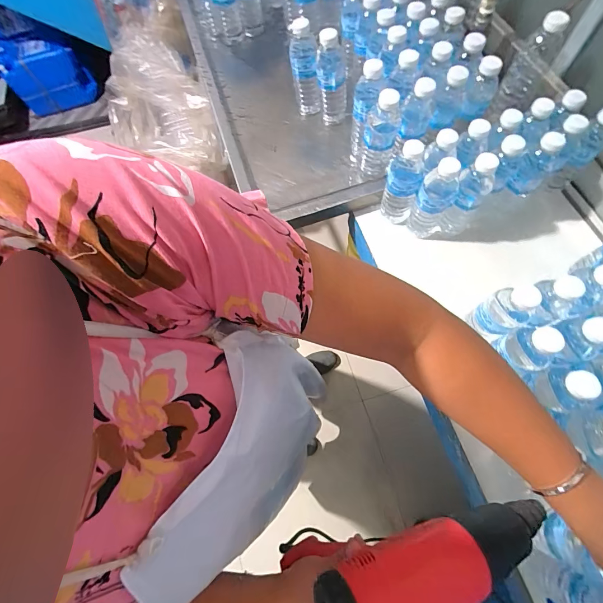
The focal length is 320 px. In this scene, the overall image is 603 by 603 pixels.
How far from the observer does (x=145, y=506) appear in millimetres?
208

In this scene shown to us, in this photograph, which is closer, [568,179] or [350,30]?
[568,179]

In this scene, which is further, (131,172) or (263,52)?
(263,52)

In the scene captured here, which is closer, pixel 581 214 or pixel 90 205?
pixel 90 205

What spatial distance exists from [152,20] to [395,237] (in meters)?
1.734

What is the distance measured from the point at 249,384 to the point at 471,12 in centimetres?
88.0

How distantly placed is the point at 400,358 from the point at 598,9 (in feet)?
2.325

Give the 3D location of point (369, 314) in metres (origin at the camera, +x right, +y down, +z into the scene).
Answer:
(0.052, 0.010, 0.246)

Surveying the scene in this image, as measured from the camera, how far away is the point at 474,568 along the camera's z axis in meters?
0.298

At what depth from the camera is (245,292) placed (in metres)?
0.200

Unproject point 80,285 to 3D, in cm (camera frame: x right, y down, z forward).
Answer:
(-10.8, -0.8, 15.9)

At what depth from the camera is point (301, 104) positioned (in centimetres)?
72.7

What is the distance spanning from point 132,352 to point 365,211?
59.4cm

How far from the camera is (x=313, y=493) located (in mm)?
1227

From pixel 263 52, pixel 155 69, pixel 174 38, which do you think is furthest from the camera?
pixel 174 38

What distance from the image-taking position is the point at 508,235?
63.4 centimetres

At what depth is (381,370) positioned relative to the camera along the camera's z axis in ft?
4.409

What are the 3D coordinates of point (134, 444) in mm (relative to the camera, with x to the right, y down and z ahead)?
(-95, 81, 187)

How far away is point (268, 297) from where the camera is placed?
208 mm

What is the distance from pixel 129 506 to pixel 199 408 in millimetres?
67

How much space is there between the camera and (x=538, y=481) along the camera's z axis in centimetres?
27.2

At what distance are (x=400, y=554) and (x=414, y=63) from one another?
68.9 centimetres

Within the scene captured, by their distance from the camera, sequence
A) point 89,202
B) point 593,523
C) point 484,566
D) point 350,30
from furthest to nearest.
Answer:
point 350,30
point 484,566
point 593,523
point 89,202
